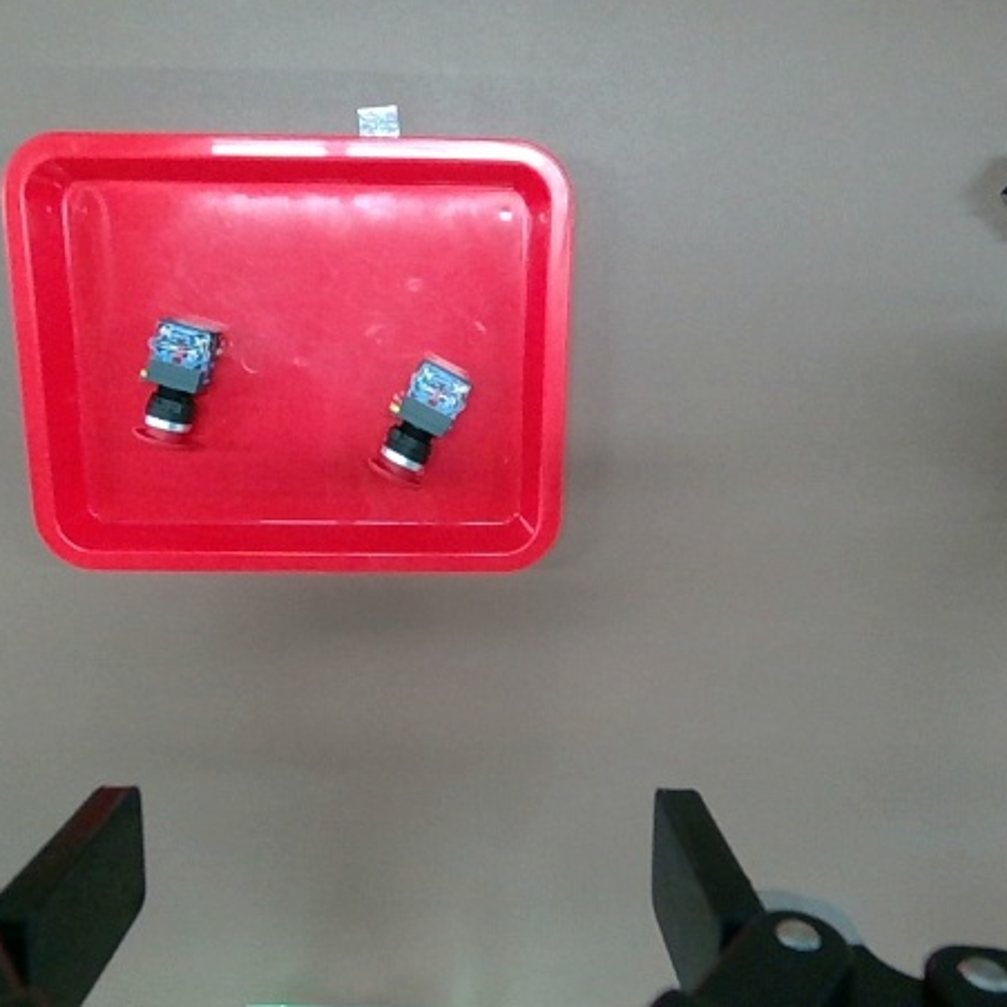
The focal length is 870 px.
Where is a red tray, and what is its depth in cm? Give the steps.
Pixel: (347, 260)
Endpoints: (19, 350), (566, 355)
Apparent size = √((566 − 19)² + (355 − 350)²) = 547 px
Real size ≈ 33.0 cm
Depth = focal length × real size ÷ apparent size = 870 × 33.0 ÷ 547 = 52.5 cm
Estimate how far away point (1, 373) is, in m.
0.55
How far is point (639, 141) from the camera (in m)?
0.53
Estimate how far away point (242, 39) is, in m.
0.51
